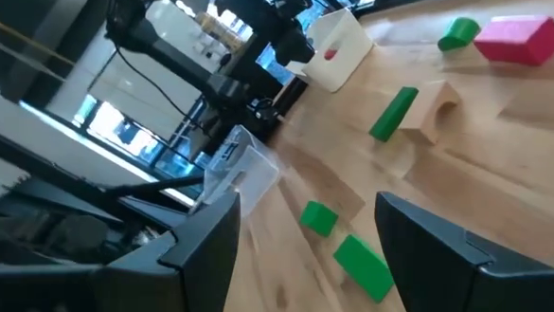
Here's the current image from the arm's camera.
the small green wooden block at (319,218) above/below tool axis (wrist cam) (mm):
down 145
gripper tip distance to the small plain light-wood block at (437,94) (mm):
260
depth of the small green wooden block at (319,218) (mm):
361
required lateral move for the small green wooden block at (319,218):
right
